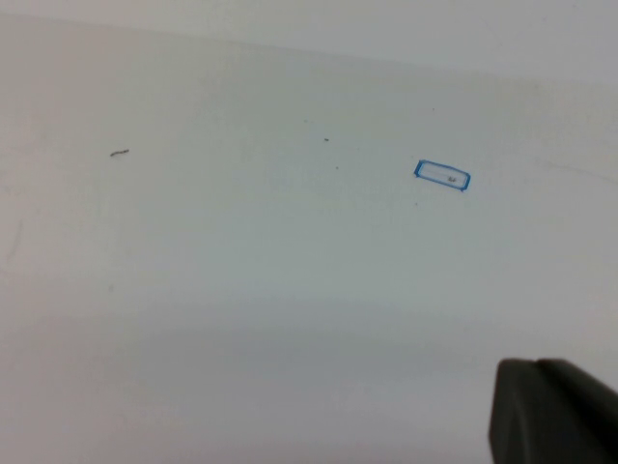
viewer distance to the point at 287,310 (centimetres) ... 31.3
estimated depth of the tiny dark fleck near 119,153 (centimetres) ... 39.2
the point at 164,446 depth from viewpoint (centimetres) ... 25.2
the point at 322,349 z distance from camera (centimetres) ... 29.8
larger camera distance the point at 481,334 or the point at 374,84 ... point at 374,84
